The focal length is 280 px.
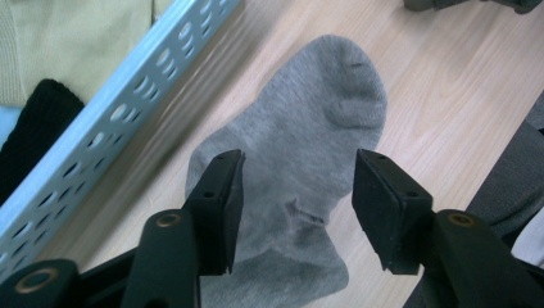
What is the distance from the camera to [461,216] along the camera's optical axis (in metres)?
0.07

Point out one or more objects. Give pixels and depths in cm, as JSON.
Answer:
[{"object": "black knitted cloth", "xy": [32, 128], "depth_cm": 13.6}, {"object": "pale yellow cloth", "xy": [71, 39], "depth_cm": 14.8}, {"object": "soft grey knitted sock", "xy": [308, 167], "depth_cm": 18.0}]

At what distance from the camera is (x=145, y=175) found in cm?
16.9

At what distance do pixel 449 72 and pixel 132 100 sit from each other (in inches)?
8.57

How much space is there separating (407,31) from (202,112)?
158 mm

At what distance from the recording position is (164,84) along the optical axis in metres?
0.14

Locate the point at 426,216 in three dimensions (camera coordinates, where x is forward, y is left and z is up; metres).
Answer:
(0.071, -0.039, -0.016)

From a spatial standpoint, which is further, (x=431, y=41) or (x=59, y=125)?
(x=431, y=41)

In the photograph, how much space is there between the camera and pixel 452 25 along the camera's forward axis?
208 millimetres

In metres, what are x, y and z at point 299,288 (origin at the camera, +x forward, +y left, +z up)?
(0.164, -0.016, -0.079)

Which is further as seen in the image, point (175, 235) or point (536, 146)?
point (536, 146)

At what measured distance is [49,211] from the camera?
12.2cm

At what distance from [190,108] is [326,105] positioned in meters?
0.09

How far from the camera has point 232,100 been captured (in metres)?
0.18

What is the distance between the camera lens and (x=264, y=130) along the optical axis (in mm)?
176

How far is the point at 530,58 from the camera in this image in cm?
22.3

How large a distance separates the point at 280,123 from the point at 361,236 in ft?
0.33

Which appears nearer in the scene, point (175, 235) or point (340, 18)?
point (175, 235)
